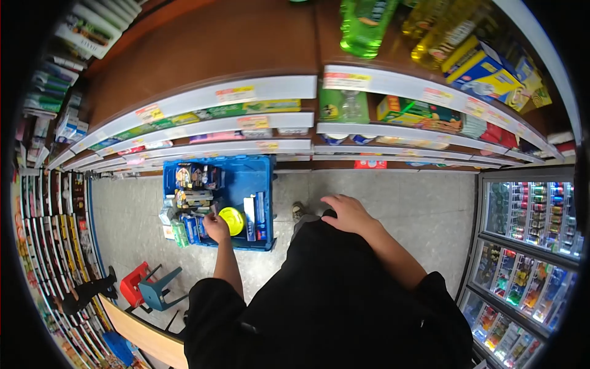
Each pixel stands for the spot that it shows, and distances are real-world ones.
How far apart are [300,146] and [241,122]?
563 millimetres

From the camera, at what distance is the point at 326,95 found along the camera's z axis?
1.470 ft

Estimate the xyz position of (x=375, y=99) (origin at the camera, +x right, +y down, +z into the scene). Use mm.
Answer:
(207, -248, 459)

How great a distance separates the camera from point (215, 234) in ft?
2.067

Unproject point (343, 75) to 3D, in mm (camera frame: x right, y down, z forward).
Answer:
(56, -151, 217)

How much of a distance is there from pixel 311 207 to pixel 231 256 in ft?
3.639

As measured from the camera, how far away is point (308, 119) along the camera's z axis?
39.4cm

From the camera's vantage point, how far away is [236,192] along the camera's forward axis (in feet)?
3.556

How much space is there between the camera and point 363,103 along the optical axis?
0.437 m

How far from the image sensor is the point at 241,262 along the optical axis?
5.440ft

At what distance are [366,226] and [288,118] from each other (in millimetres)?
317

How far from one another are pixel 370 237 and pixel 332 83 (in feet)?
1.187

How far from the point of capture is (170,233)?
0.760 metres

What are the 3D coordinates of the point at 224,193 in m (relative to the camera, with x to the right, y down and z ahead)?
(-0.474, 0.033, 1.090)

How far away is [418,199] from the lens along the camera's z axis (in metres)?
1.568

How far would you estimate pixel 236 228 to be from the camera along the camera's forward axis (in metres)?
0.859
